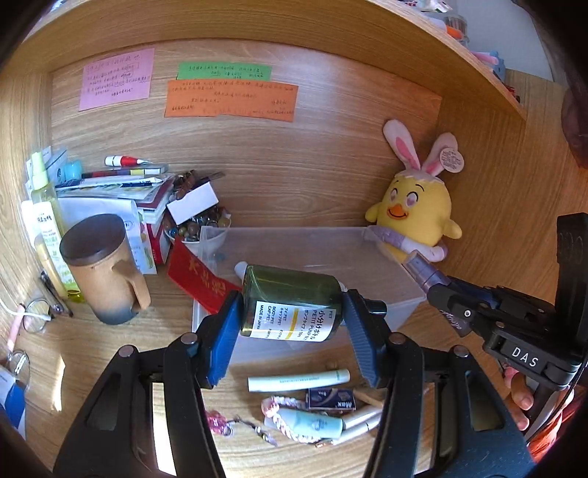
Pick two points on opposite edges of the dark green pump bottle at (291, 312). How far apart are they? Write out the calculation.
Physical size ≈ 3.7 cm
Edges: (290, 340), (294, 270)
Size in the image = √((294 - 290)² + (340 - 270)²) = 70 px
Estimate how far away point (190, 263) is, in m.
0.192
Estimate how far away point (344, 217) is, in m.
0.469
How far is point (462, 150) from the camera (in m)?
0.324
